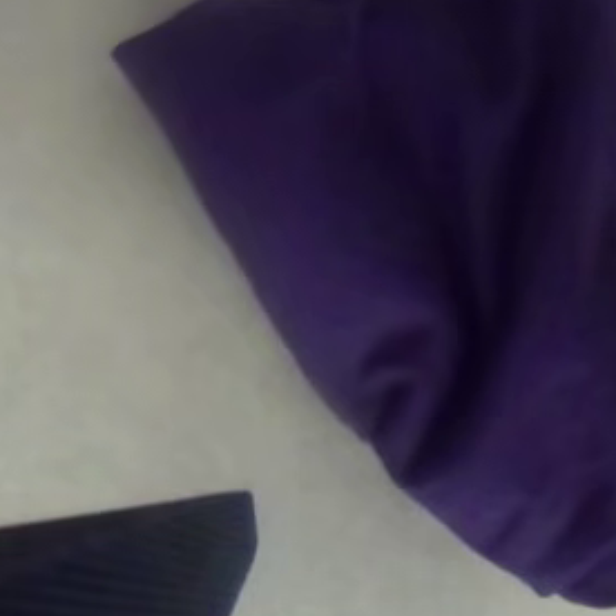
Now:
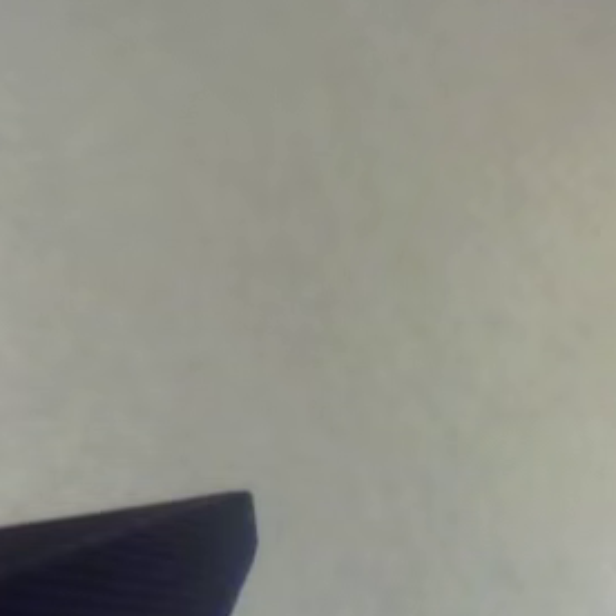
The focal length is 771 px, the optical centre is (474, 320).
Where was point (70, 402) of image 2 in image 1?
[21, 409]
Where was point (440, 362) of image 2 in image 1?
hidden
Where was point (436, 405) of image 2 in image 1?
hidden
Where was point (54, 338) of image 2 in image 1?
out of view
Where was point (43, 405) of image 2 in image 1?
out of view
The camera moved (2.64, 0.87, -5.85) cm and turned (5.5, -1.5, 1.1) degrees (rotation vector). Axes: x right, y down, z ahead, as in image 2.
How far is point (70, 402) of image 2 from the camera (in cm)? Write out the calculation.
Same point in image 1: (21, 409)
Lens distortion: too large to triangulate
Depth ≈ 18.5 cm
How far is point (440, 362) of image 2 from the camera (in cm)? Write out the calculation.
Same point in image 1: hidden, so can't triangulate
Depth ≈ 27.9 cm
